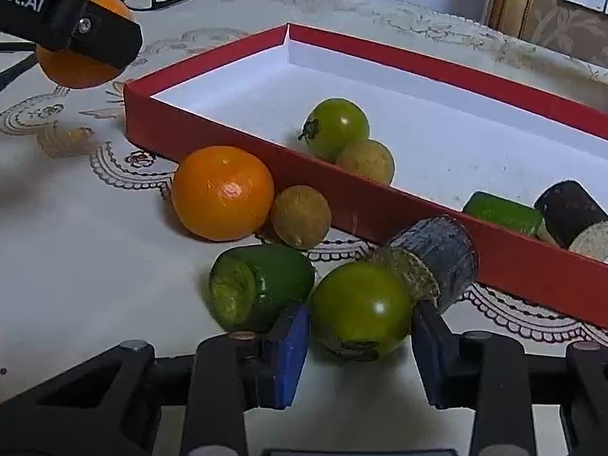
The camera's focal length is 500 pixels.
Is the green fruit at [359, 307] skinnier than 0.04 m? True or false?
true

Judging by depth from the camera, is the tan fruit at [300, 217] closer or farther than the green fruit at [359, 307]?
farther

Suppose the green tomato at [333, 124] doesn't move. Would the green fruit at [359, 307] have to travel farther from the camera or closer to the camera to reach it?
farther

Relative to where the green fruit at [359, 307] is in the frame, is the green tomato at [333, 124] up or down?
up

